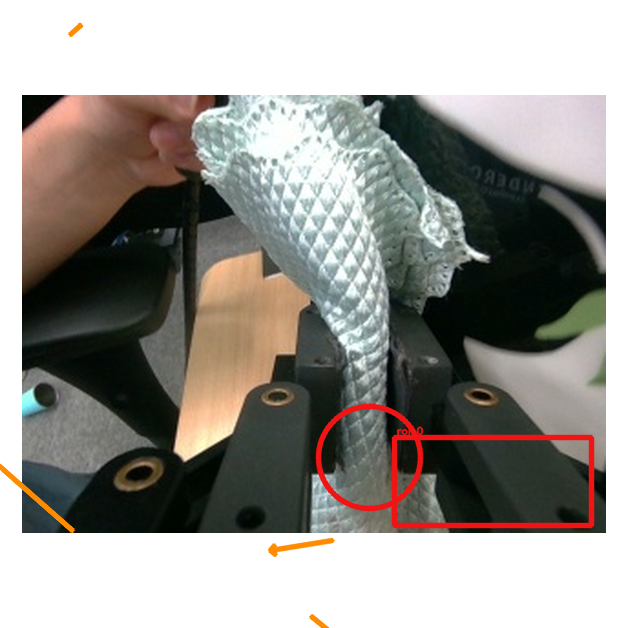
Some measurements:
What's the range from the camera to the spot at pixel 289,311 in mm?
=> roughly 342 millimeters
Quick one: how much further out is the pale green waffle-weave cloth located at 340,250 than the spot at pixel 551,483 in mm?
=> roughly 27 millimeters
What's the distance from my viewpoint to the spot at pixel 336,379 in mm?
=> roughly 76 millimeters
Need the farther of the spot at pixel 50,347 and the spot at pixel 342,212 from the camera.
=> the spot at pixel 50,347
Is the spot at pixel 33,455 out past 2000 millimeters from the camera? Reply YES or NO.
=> NO
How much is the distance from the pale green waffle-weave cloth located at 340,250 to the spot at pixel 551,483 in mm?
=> roughly 51 millimeters
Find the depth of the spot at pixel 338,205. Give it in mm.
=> roughly 76 millimeters
